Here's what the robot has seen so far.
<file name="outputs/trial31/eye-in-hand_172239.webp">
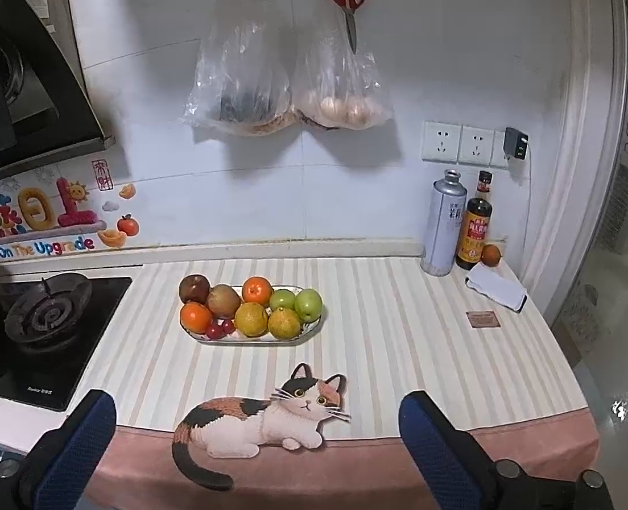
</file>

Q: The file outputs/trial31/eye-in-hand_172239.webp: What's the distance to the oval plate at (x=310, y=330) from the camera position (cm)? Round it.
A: 64 centimeters
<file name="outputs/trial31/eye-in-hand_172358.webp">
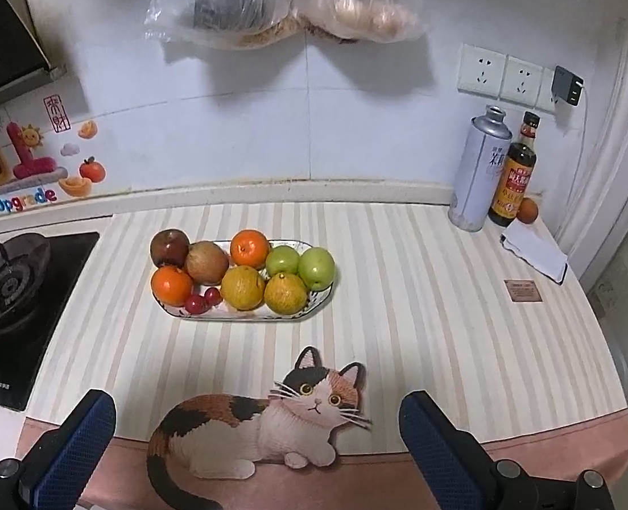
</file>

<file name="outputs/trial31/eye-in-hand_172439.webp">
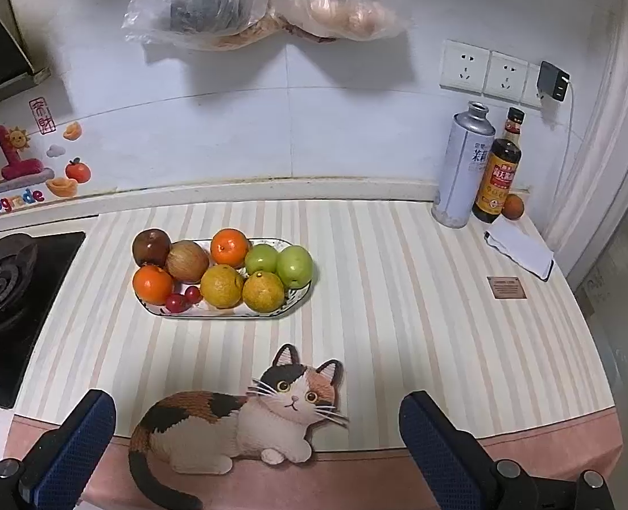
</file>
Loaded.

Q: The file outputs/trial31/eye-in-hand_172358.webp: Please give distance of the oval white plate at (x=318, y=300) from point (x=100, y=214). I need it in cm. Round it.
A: 53 centimeters
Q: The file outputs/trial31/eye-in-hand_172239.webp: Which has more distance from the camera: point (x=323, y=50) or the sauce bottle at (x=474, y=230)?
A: the sauce bottle at (x=474, y=230)
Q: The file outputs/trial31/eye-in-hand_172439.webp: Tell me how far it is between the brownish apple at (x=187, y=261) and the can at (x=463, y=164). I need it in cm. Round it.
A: 49 centimeters
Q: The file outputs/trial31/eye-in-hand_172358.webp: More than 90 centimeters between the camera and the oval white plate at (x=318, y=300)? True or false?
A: false
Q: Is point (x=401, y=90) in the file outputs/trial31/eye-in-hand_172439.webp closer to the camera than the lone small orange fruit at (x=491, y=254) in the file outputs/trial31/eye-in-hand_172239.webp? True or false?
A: true
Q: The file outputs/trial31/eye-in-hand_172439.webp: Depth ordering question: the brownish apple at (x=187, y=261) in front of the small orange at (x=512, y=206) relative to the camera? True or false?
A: true
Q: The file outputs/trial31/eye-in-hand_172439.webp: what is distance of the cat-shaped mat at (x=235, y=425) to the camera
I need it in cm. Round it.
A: 39 centimeters
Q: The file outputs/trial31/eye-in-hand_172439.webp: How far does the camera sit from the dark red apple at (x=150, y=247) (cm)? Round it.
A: 50 centimeters
